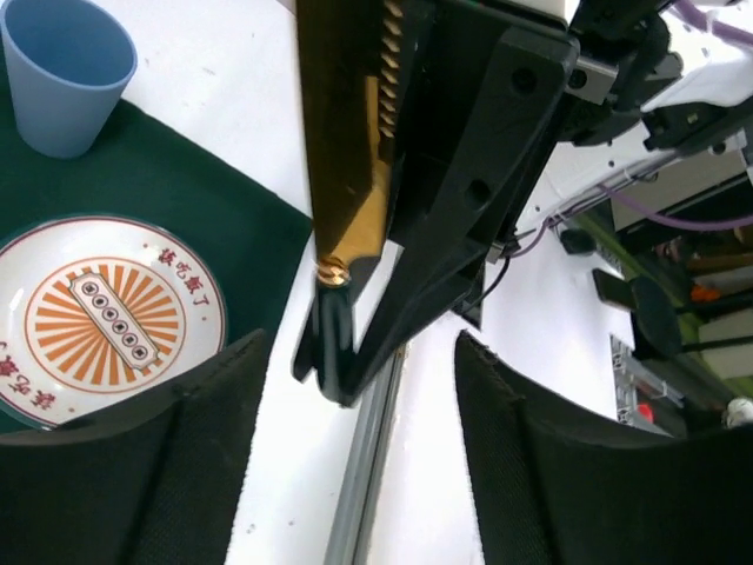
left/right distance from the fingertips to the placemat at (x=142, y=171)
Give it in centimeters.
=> 24.0 centimeters to the left, more or less.
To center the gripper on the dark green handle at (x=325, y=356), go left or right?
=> Left for the dark green handle at (x=325, y=356).
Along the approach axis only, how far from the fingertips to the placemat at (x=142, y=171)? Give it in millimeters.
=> About 313 millimeters along the axis.
